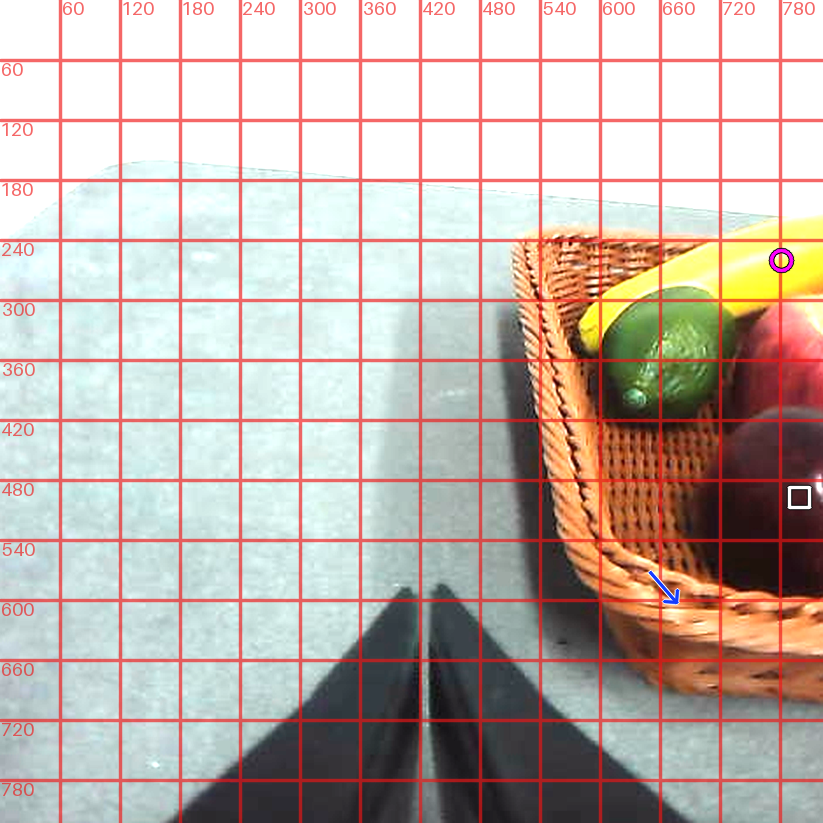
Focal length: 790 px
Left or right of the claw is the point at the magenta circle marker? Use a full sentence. To grasp the point at the magenta circle marker, the jaws have to slide right.
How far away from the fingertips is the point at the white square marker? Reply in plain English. Distance from the fingertips to the point at the white square marker: 17.6 centimeters.
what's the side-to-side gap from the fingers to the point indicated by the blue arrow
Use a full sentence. The left-right offset of the point indicated by the blue arrow with respect to the end effector is 6.5 centimeters to the right.
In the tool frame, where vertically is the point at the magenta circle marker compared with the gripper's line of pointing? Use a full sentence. Looking through the wrist camera, the vertical separation between the gripper's forward line and the point at the magenta circle marker is 0.5 centimeters up.
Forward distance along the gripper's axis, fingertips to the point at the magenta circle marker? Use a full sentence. Along the gripper's pointing direction, the point at the magenta circle marker lies ahead of the fingertips by 29.8 centimeters.
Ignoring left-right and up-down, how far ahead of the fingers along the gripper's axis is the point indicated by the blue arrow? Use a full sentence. Depth-wise, along the approach, the point indicated by the blue arrow lies in front of the fingers by 7.6 centimeters.
